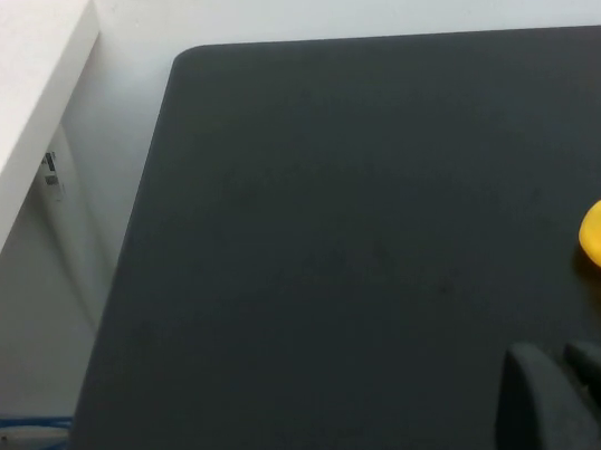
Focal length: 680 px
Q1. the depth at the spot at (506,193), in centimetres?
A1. Maybe 51.0 centimetres.

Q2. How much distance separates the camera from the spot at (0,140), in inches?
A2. Close to 20.0 inches.

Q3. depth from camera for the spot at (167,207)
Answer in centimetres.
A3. The depth is 51.5 centimetres.

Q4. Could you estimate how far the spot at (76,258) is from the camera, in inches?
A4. Approximately 35.4 inches.

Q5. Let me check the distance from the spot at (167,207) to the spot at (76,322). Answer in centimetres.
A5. Straight line: 64.8 centimetres.

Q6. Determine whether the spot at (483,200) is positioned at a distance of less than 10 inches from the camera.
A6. no

